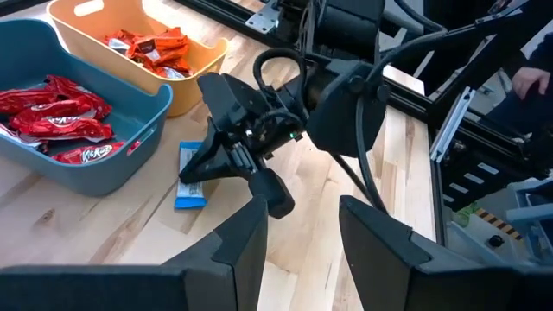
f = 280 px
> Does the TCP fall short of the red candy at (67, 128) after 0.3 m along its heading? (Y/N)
N
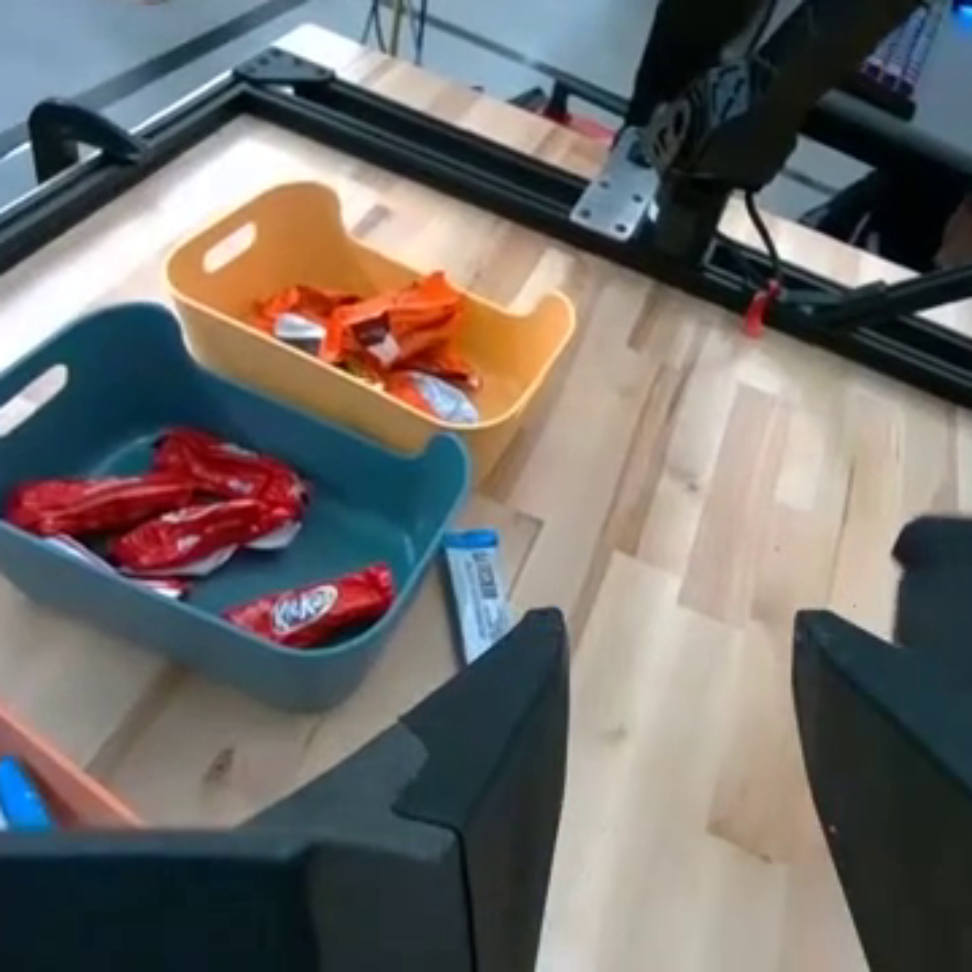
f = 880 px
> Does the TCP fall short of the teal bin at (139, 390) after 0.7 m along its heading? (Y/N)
N
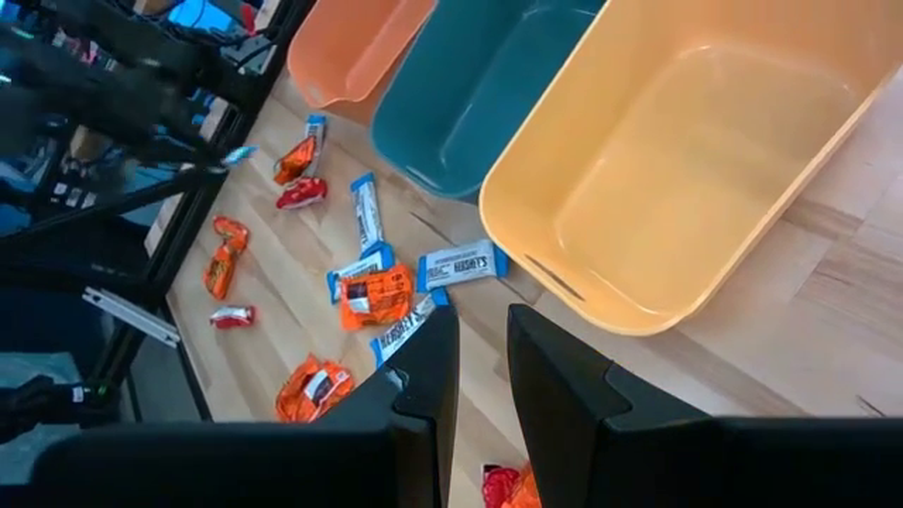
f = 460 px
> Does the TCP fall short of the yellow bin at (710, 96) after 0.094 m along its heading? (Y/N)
Y
